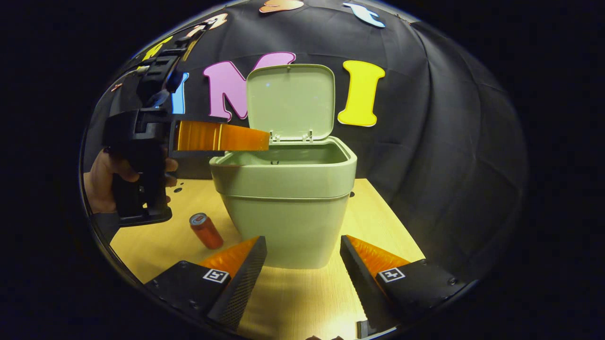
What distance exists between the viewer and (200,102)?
0.43 meters

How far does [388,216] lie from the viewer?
447 millimetres

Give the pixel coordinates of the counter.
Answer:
[302,302]

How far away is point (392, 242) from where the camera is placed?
33.8 centimetres

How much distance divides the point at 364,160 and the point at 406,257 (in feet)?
1.55

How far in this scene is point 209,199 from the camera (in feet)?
1.86

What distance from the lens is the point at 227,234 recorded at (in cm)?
39.2

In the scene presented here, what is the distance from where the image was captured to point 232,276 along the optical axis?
6.7 cm

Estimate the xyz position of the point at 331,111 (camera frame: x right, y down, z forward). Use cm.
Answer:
(6.0, -15.5, 29.4)

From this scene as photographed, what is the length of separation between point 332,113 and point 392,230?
0.42 meters

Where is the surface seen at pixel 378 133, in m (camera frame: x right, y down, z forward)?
(0.303, -0.190, 0.532)

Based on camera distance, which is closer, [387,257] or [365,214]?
[387,257]

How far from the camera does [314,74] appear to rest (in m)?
0.25

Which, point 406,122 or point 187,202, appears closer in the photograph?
point 406,122

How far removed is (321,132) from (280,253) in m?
0.29

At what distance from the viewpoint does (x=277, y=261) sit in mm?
270

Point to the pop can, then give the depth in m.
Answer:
(206, 230), 0.293 m

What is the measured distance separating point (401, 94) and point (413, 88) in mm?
81

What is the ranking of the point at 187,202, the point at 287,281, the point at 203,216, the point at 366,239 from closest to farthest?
the point at 287,281
the point at 203,216
the point at 366,239
the point at 187,202
